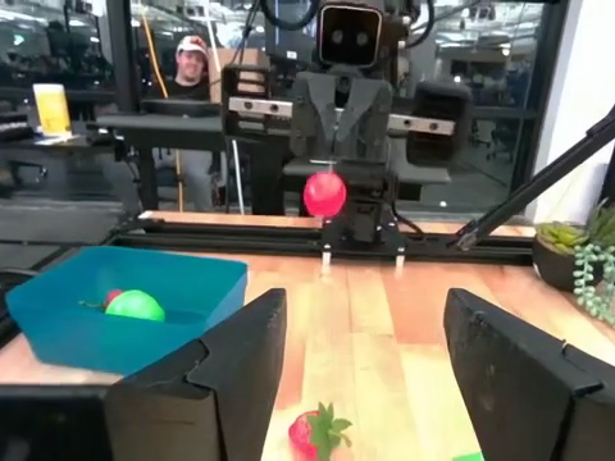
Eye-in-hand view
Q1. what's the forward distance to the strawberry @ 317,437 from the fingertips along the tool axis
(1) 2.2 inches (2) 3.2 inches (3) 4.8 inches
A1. 3

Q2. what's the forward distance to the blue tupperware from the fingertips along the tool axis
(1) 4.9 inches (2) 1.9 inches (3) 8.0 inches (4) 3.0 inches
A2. 3

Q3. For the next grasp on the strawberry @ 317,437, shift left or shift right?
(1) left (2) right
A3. 1

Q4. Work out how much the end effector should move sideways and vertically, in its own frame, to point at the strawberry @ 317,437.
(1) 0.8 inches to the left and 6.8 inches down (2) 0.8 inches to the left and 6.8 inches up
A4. 1

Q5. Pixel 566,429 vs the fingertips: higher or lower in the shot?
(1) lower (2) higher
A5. 1

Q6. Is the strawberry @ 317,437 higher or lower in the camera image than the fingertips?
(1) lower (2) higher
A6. 1

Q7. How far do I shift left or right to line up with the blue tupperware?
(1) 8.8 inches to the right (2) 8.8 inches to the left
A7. 2

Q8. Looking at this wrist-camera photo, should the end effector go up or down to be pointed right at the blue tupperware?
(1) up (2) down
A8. 2

